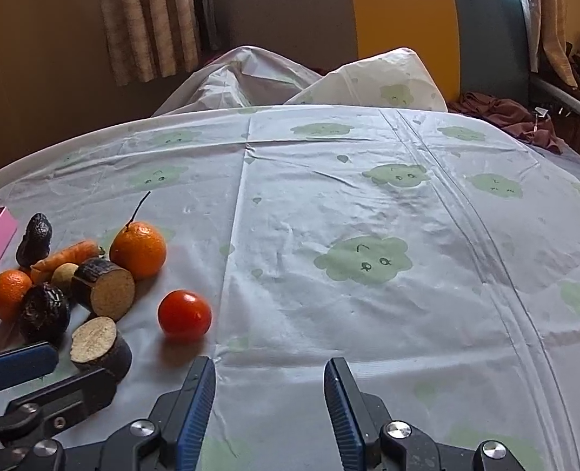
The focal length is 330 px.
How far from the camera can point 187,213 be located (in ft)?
0.878

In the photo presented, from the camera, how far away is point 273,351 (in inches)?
6.53

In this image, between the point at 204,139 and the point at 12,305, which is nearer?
the point at 12,305

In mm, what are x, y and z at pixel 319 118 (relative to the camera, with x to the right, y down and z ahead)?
(39, -152, 409)

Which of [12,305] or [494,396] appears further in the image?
[12,305]

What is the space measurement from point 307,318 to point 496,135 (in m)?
0.393

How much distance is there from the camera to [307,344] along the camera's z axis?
0.169 m

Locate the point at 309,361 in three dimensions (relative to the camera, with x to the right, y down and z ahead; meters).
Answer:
(0.010, 0.064, 0.161)

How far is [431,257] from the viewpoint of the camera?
0.216m

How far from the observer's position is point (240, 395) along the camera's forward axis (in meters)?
0.146

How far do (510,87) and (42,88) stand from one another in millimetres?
1863

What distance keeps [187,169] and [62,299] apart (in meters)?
0.189

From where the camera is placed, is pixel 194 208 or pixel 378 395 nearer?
pixel 378 395

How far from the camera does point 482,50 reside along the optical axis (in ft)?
2.998

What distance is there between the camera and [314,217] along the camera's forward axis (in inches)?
9.96

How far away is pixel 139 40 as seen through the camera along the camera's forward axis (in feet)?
2.736

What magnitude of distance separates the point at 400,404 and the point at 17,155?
1793 mm

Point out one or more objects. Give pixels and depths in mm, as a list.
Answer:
- padded headboard (379, 9): 845 mm
- tomato (185, 315): 162 mm
